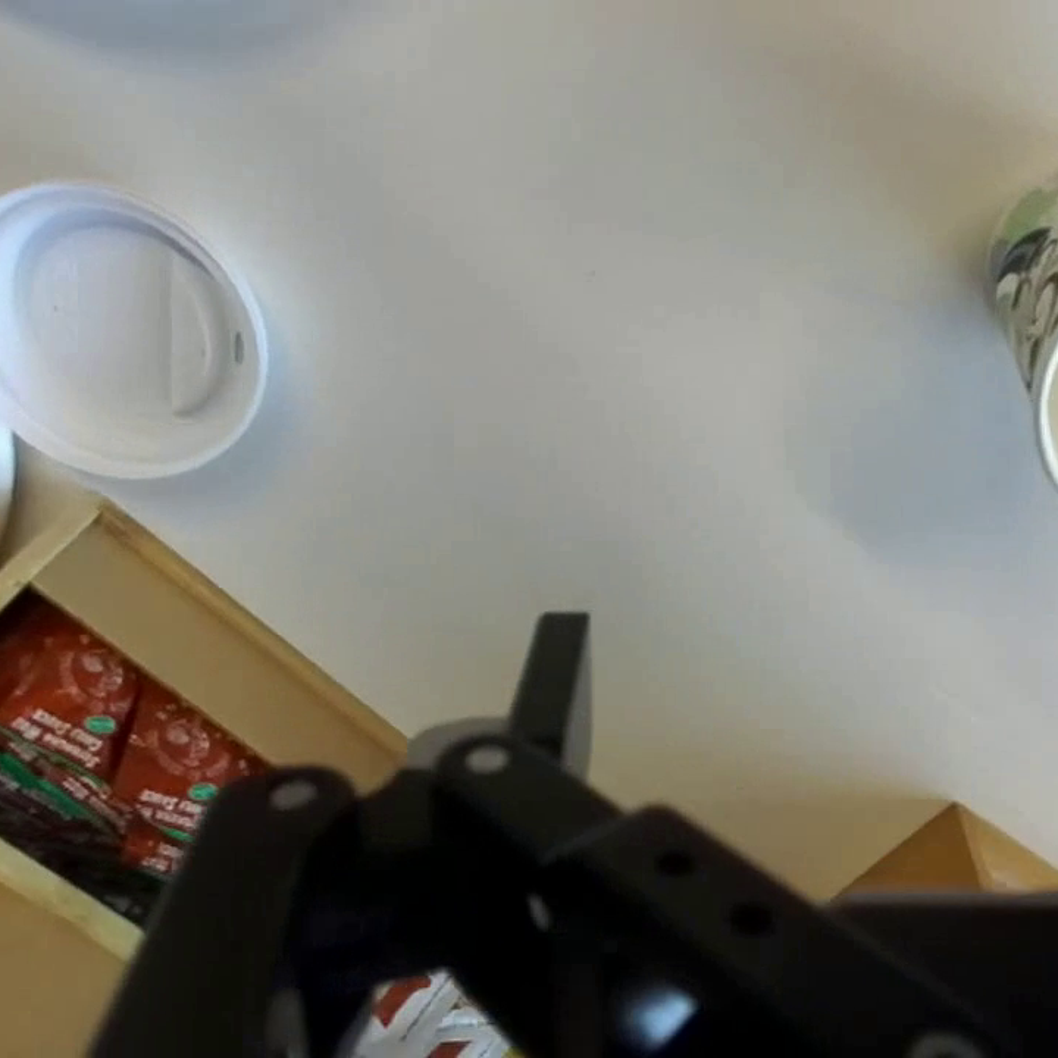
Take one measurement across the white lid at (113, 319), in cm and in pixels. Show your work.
True size ≈ 8.6 cm
Endpoints: (8, 425), (195, 238)
Apparent size = √((195 − 8)² + (425 − 238)²) = 264 px
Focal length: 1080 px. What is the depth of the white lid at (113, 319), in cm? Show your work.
Depth = focal length × true size / apparent size = 1080 × 8.6 / 264 = 35.2 cm
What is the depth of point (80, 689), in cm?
33.8
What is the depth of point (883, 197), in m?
0.323
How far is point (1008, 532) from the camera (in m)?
0.378
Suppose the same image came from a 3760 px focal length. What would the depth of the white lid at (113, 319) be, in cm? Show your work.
Depth = focal length × true size / apparent size = 3760 × 8.6 / 264 = 122.5 cm
